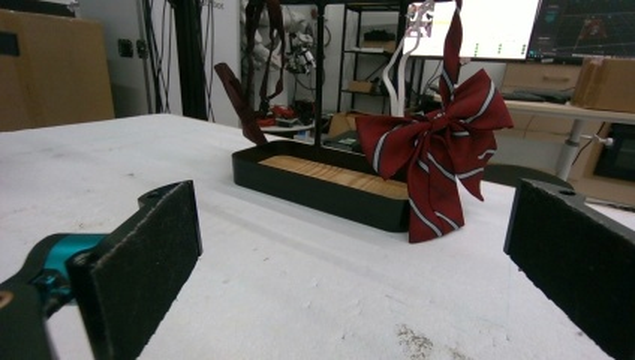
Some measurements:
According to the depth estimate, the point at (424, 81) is three hundred two centimetres from the camera.
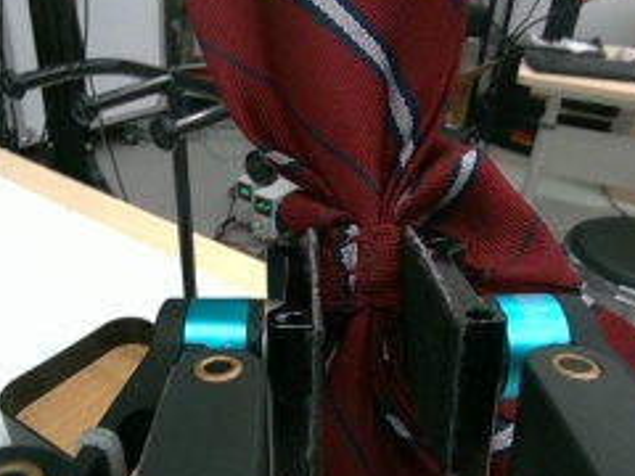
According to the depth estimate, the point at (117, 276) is forty-five centimetres from the camera.
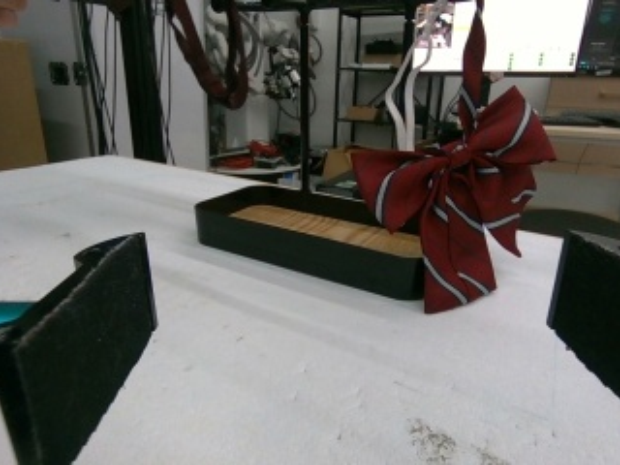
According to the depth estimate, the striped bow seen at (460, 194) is twenty-seven centimetres from the camera.
